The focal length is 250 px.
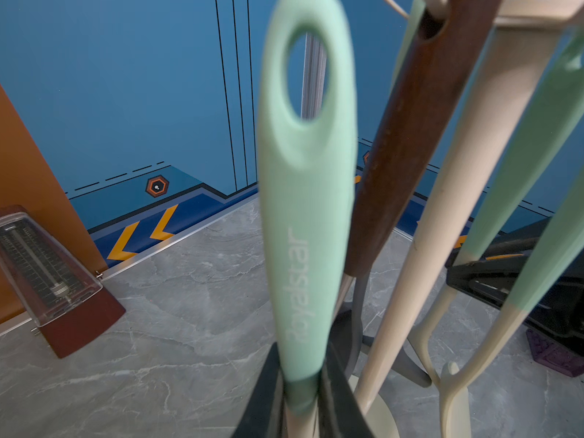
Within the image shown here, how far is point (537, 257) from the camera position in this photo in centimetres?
10.9

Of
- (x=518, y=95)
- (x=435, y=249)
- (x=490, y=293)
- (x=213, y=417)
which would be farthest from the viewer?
(x=213, y=417)

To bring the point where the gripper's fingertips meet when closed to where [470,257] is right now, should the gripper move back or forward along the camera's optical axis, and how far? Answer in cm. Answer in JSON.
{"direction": "forward", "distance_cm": 6.1}

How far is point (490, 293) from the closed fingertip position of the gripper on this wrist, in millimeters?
140

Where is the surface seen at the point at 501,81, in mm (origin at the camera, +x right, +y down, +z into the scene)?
(70, -43, 78)

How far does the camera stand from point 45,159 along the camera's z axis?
38.1 cm

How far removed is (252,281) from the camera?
1.612 feet

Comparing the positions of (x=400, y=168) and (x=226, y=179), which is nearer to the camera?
(x=400, y=168)

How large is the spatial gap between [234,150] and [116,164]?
0.252m

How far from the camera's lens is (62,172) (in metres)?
0.403

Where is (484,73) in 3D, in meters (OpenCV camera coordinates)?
(0.067, -0.047, 0.081)

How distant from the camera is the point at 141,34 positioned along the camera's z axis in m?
0.395

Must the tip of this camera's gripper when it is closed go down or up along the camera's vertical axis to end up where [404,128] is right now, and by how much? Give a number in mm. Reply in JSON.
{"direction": "up", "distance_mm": 76}

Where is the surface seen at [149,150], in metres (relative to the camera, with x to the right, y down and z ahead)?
(-0.271, -0.124, 0.481)

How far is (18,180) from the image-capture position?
37.0 cm

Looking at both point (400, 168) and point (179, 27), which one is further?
point (179, 27)

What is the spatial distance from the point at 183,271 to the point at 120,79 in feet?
1.076

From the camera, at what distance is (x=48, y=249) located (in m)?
0.335

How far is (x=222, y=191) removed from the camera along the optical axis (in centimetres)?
65.5

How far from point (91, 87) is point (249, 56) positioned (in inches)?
11.92

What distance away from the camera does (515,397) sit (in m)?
0.355

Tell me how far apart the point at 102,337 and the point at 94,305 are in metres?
0.054

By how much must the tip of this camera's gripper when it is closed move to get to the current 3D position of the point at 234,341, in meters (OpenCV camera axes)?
(-0.096, 0.137, 0.308)

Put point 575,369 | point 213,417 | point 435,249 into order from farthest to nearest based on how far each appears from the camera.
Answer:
point 575,369
point 213,417
point 435,249

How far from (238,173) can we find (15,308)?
18.73 inches

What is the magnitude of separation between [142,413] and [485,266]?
0.421m

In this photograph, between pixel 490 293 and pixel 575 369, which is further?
pixel 575 369
